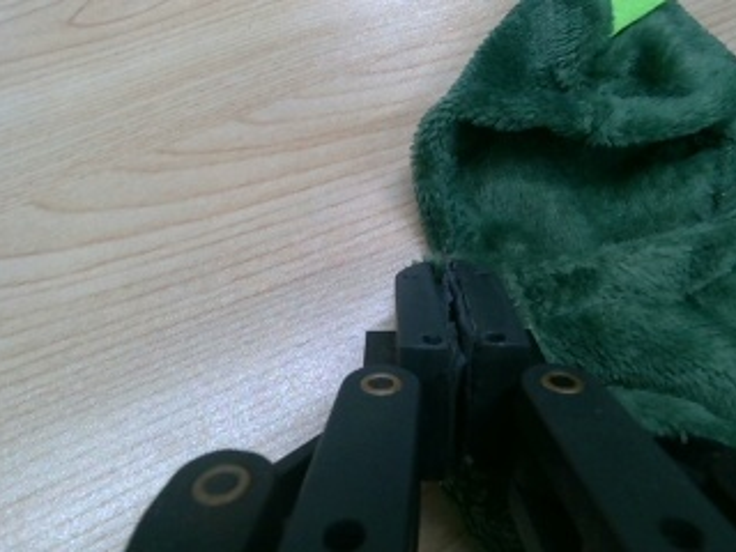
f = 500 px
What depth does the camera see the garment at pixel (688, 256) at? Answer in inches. Its depth is about 3.6 inches.
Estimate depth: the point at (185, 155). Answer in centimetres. 12.9 centimetres.
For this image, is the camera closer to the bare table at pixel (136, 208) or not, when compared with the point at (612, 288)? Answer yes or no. No.
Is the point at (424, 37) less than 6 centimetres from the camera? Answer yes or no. No.
